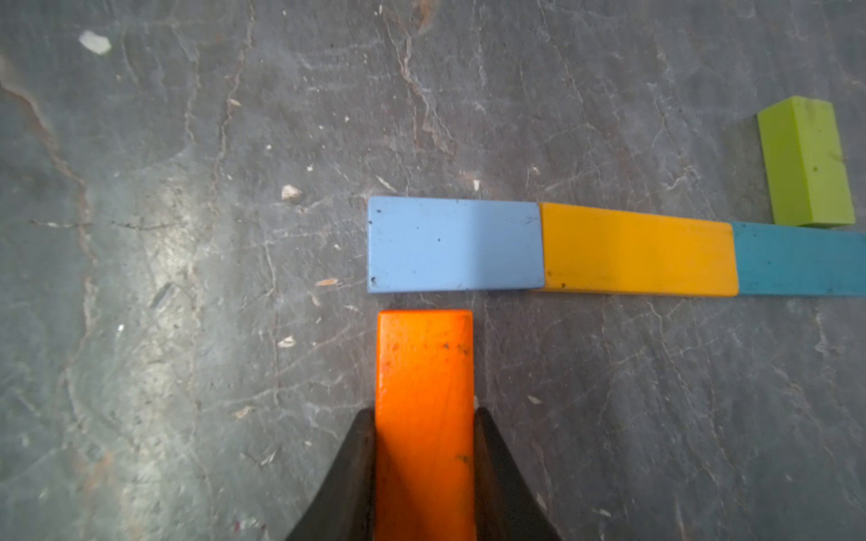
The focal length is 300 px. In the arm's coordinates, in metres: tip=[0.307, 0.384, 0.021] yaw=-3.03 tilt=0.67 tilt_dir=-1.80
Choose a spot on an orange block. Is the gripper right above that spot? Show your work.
Orange block: pixel (425, 366)
Where the gripper would land: (427, 435)
Gap right in the image ≈ -0.004 m
Gap up in the image ≈ 0.021 m
Image right, in the arm's axes = (cos(yaw), sin(yaw)) = (cos(-3.03), sin(-3.03)) = (-0.994, -0.111)
Image up, in the arm's axes = (-sin(yaw), cos(yaw)) = (0.111, -0.994)
Move = gap right · image right + gap up · image up = -0.004 · (-0.994, -0.111) + 0.021 · (0.111, -0.994) = (0.006, -0.020) m
New position = tip + move = (0.307, 0.384) + (0.006, -0.020) = (0.313, 0.364) m
Length of the move = √(0.006² + (-0.020)²) = 0.021 m
Lined up (within 0.02 m)? 0.021 ≥ 0.02, so no
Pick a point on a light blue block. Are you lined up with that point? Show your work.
Light blue block: pixel (454, 244)
Where the gripper would land: (427, 435)
Gap right in the image ≈ 0.007 m
Gap up in the image ≈ 0.056 m
Image right, in the arm's axes = (cos(yaw), sin(yaw)) = (cos(-3.03), sin(-3.03)) = (-0.994, -0.111)
Image up, in the arm's axes = (-sin(yaw), cos(yaw)) = (0.111, -0.994)
Move = gap right · image right + gap up · image up = 0.007 · (-0.994, -0.111) + 0.056 · (0.111, -0.994) = (-0.001, -0.056) m
New position = tip + move = (0.307, 0.384) + (-0.001, -0.056) = (0.306, 0.328) m
Length of the move = √((-0.001)² + (-0.056)²) = 0.056 m
Lined up (within 0.02 m)? 0.056 ≥ 0.02, so no
